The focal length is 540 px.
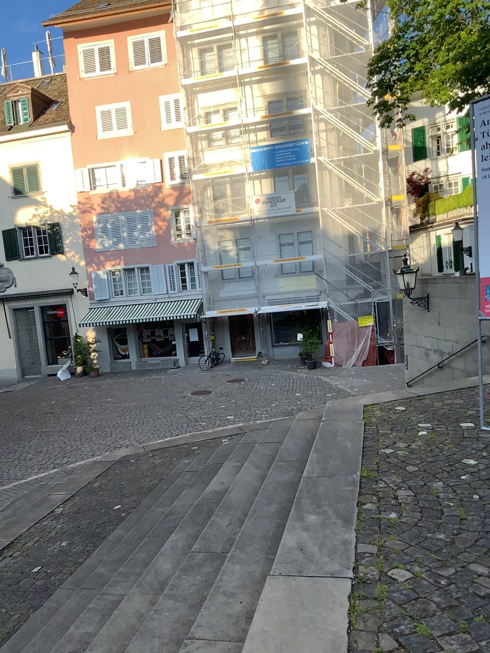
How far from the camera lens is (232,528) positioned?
3.44 m

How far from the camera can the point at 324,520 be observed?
9.59 ft

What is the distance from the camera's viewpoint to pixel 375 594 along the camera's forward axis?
2.22 metres

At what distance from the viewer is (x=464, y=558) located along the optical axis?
2447 millimetres

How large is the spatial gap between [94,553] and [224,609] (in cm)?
272

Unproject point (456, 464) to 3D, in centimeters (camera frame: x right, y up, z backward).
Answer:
(142, -96, -362)

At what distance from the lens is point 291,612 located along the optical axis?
210 centimetres

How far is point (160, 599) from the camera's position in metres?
2.95

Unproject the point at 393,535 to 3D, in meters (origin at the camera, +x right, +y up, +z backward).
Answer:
(0.74, -1.08, -2.71)

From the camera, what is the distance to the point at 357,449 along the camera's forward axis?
13.6 feet

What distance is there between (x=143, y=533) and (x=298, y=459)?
1.45 metres

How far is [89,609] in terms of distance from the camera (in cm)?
340

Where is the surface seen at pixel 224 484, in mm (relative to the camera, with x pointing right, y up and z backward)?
(-162, -1393, -4586)

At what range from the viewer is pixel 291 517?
3.00 m
